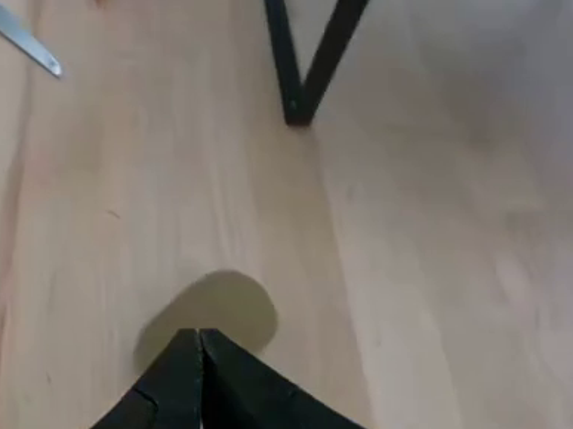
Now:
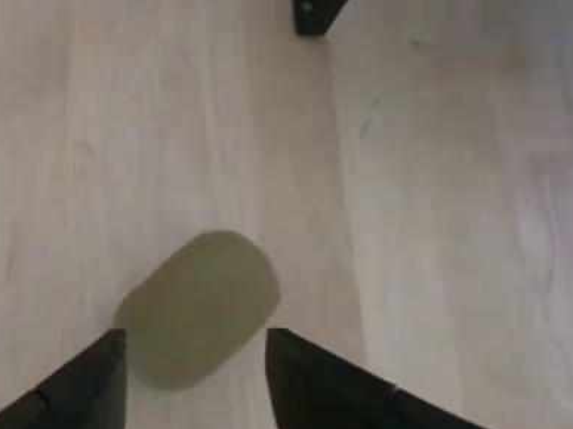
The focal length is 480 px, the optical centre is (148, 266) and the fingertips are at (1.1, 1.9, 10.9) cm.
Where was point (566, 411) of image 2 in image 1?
out of view
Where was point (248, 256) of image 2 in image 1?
[246, 285]
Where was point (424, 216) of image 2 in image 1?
[411, 265]
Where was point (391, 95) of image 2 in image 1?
[373, 168]
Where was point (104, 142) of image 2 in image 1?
[129, 211]
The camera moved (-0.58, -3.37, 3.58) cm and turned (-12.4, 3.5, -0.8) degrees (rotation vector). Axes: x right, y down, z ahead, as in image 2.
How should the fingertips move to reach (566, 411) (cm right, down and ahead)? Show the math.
In image 1: out of view, so can't triangulate
Depth ≈ 23.2 cm
Right of the camera ≈ 20.5 cm
Down from the camera ≈ 7.2 cm
From the fingertips = (right, down, depth) − fingertips = (20.5, 7.2, 23.2) − (1.1, 1.9, 10.9) = (19.4, 5.3, 12.3) cm
Between the fingers? no
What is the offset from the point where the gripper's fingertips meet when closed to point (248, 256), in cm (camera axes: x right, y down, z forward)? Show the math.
In image 1: (246, 285)
Lens distortion: small
Without the rotation = (246, 285) rotated by (12.4, -3.5, 0.8) degrees = (217, 182)
Shift in y = 182 − 256 = -74 px
Pixels from centre = 182 − 266 = -84 px
Depth = (focal length × move down − pixels from centre × move ahead) / shift = (480 × (-3.37) − (-84) × 3.58) / (-74) = (-1617.6 − (-300.72)) / (-74) = -1316.88 / (-74) = 17.8 cm
Right of the camera = (x − centre x) × depth / focal length = (248 − 148) × 17.8 / 480 = 3.7 cm
Down from the camera = (y − centre y) × depth / focal length = (256 − 266) × 17.8 / 480 = -0.4 cm
From the fingertips = (right, down, depth) − fingertips = (3.7, -0.4, 17.8) − (1.1, 1.9, 10.9) = (2.6, -2.3, 6.9) cm
Between the fingers? no
